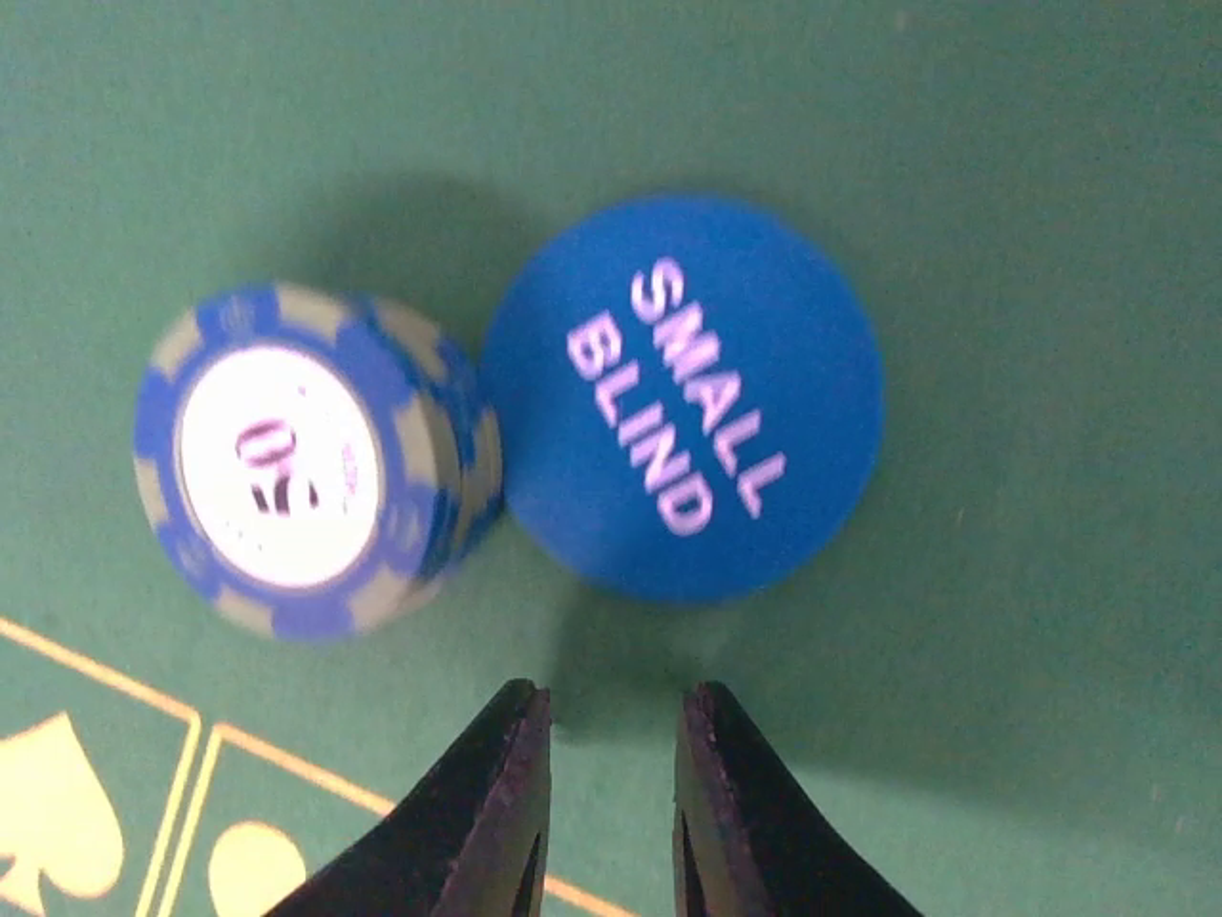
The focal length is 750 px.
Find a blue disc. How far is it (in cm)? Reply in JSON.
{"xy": [680, 367], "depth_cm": 8.8}
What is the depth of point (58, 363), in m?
0.107
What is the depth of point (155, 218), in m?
0.101
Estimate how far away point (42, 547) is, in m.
0.111
